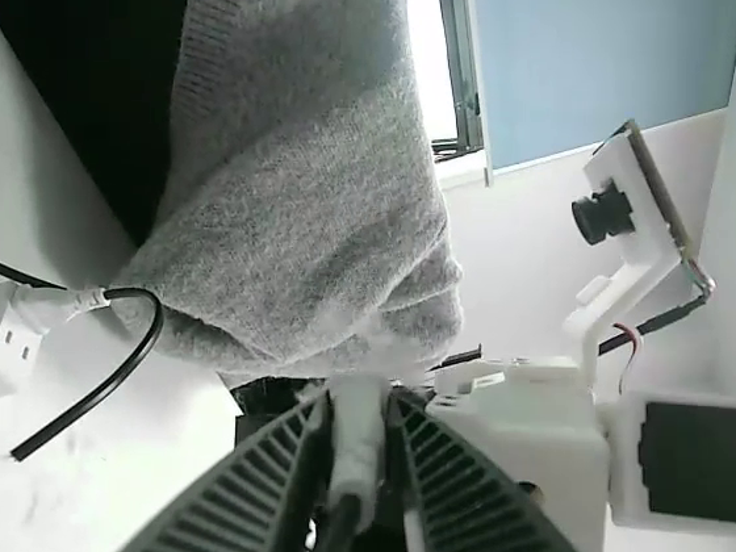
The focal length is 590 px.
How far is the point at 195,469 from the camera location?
475 millimetres

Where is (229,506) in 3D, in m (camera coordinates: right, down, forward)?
(-0.022, 0.036, 0.093)

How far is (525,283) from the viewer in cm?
284.2

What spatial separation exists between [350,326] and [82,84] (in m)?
0.259

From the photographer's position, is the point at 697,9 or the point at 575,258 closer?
the point at 697,9

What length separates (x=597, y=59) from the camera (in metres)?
2.224

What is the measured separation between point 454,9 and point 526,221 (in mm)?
948

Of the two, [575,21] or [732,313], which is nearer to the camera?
[575,21]

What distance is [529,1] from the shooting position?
2065mm

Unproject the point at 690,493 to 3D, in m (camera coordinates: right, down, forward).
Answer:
(0.082, 0.056, 0.149)

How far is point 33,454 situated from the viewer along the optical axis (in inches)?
11.37

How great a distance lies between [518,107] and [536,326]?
1.199 m

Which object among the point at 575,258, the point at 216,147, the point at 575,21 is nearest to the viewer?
the point at 216,147

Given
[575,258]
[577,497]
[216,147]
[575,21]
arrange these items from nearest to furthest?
[577,497] < [216,147] < [575,21] < [575,258]

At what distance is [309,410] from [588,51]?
2.394 m

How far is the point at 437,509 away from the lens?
9.4 cm

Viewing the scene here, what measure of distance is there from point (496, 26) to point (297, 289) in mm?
2009

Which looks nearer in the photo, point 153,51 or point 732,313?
point 153,51

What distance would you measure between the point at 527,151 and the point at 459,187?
313 millimetres

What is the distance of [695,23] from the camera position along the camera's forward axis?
85.49 inches

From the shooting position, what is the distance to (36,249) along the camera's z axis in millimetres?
350

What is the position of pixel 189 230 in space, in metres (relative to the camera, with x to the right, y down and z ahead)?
(-0.109, -0.028, 0.367)

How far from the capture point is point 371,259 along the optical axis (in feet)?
1.352
